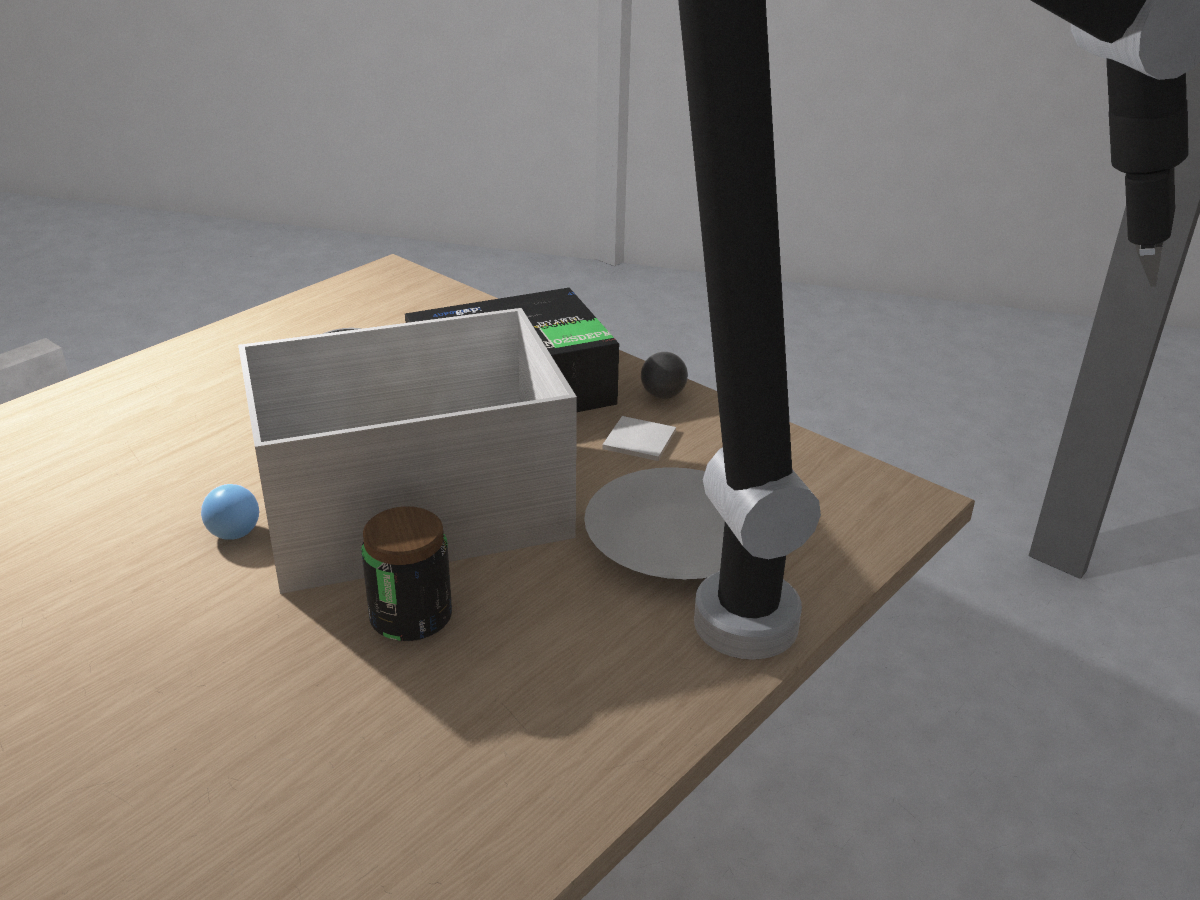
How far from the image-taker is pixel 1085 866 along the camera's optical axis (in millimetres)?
1853

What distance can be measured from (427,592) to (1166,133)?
728mm

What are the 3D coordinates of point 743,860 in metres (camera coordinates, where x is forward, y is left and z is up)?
(1.851, -0.228, -0.652)

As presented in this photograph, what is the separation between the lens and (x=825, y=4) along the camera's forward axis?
10.533ft

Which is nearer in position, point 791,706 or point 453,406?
point 453,406

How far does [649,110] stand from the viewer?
348.3 centimetres

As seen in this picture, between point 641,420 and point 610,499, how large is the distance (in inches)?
7.17

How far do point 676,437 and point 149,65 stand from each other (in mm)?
3123

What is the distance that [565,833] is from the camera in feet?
2.948

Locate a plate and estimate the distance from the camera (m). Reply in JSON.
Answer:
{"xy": [658, 523], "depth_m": 1.228}

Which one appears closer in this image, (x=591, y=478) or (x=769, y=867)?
(x=591, y=478)

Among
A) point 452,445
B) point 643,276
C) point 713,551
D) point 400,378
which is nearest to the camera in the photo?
point 452,445

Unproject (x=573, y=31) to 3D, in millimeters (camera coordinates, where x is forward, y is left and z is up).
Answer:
(3411, 78, 1224)

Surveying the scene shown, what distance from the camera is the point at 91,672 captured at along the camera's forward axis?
103.5 cm

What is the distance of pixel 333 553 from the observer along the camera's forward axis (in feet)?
3.686

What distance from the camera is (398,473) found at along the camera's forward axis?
1099mm

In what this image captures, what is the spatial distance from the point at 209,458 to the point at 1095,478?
1758 millimetres

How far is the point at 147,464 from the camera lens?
1310 mm

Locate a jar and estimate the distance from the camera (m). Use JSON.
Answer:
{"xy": [406, 573], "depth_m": 1.025}
